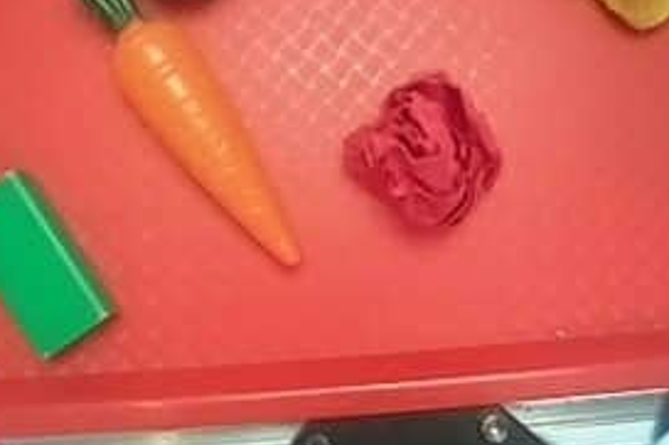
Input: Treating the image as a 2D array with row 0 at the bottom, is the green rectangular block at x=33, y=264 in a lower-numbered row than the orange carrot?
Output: Yes.
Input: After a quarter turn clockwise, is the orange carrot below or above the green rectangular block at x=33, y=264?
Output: Below.
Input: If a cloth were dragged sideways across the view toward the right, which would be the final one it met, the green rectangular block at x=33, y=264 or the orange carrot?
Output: The orange carrot.
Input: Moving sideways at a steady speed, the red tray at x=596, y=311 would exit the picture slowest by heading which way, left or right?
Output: Left.
